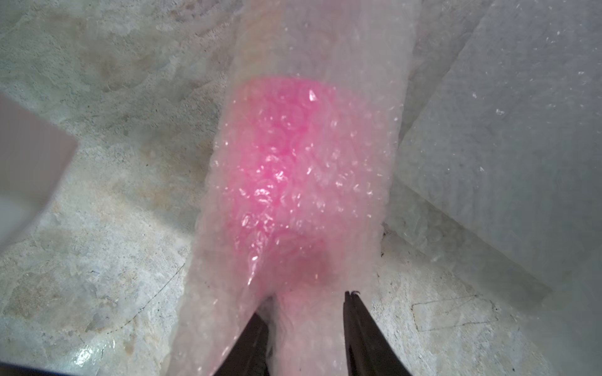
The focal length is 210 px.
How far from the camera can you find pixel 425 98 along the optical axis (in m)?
0.159

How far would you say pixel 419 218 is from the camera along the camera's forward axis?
15.4 centimetres

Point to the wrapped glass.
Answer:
[287,162]

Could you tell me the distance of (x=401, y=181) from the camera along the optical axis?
15.7 cm

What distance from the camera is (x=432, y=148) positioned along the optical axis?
15.6 cm

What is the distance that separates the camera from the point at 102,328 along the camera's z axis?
0.178 m

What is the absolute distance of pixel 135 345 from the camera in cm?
17.3

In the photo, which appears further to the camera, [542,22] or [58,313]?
[58,313]

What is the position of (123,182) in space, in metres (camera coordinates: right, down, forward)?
(-0.158, -0.003, 0.184)

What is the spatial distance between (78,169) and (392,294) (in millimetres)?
284

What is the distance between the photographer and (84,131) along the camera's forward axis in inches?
7.51

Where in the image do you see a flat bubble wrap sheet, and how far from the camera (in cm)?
[504, 146], 15.0 cm

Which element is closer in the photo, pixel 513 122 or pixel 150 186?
pixel 513 122

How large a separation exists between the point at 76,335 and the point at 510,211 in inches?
13.96

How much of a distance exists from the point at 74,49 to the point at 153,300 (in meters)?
0.228

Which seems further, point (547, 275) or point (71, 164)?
point (71, 164)

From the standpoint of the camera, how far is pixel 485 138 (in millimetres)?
152

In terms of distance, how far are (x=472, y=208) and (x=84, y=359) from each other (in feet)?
1.082

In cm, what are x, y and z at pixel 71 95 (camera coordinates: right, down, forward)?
(-21.5, -7.8, 19.4)
